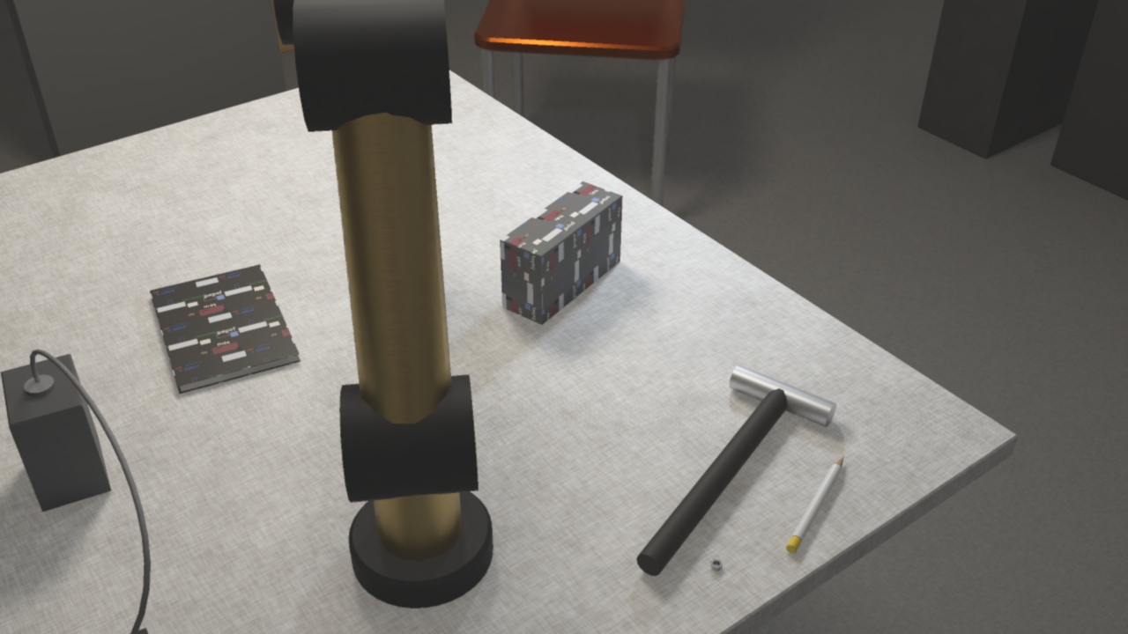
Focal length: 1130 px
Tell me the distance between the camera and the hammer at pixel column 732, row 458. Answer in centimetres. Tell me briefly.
It's about 109.5 cm away.
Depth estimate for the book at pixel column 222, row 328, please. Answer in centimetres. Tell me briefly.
The depth is 128.0 cm.
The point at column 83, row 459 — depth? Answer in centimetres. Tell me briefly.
Around 105.7 cm.
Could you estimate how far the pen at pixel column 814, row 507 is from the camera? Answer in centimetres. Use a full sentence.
The camera is 106.3 cm from the pen at pixel column 814, row 507.
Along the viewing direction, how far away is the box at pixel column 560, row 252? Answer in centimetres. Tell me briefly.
It's about 127.8 cm away.
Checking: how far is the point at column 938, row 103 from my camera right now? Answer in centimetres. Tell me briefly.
Roughly 295.9 cm from the viewpoint.
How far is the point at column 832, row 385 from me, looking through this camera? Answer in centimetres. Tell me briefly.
122.0 cm, roughly.
